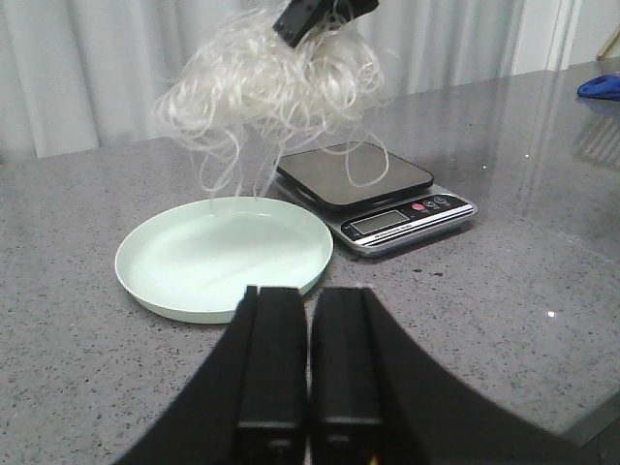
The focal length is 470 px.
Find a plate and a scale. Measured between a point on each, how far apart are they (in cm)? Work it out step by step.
Plate: pixel (188, 263), depth ≈ 41.8 cm
Scale: pixel (378, 201), depth ≈ 46.7 cm
Difference in the image plane ≈ 18.3 cm
Depth difference = 46.7 - 41.8 = 4.9 cm
Total distance = √(difference in the image plane² + depth difference²) = √(18.3² + 4.9²) = 18.9 cm
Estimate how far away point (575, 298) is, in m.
0.374
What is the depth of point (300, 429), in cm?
7.3
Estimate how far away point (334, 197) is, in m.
0.459
